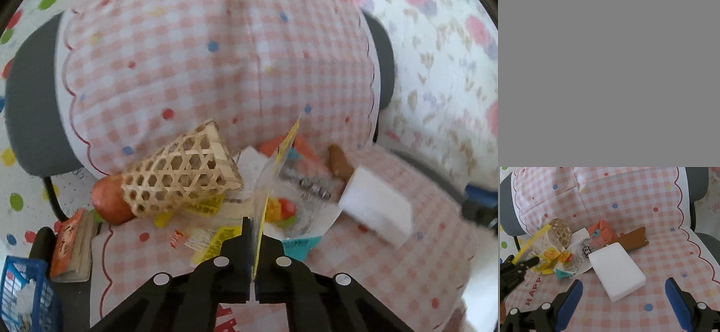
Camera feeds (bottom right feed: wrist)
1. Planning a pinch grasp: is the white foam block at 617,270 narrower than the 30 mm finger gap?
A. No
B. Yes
A
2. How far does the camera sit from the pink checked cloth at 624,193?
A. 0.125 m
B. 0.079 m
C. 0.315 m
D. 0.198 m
C
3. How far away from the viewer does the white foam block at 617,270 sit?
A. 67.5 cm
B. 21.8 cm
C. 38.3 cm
B
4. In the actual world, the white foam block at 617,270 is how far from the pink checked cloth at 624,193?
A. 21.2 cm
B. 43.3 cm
A
